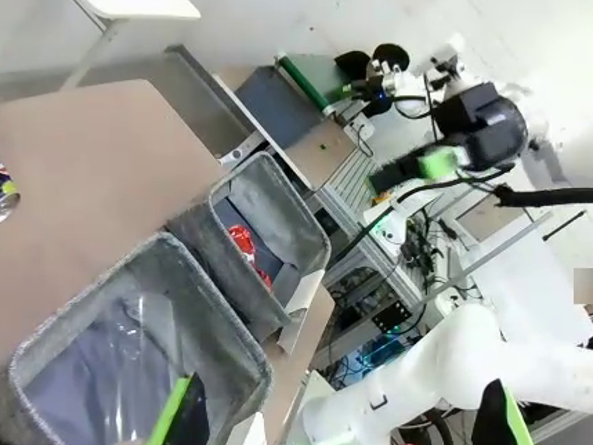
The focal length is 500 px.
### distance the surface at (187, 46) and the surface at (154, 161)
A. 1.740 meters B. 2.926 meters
B.

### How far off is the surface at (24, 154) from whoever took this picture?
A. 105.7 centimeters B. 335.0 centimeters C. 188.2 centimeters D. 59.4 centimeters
D.

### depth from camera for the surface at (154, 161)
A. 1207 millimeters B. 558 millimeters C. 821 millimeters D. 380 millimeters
C.

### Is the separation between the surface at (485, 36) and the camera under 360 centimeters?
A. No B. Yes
B.

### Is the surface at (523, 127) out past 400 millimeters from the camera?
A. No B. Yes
B.

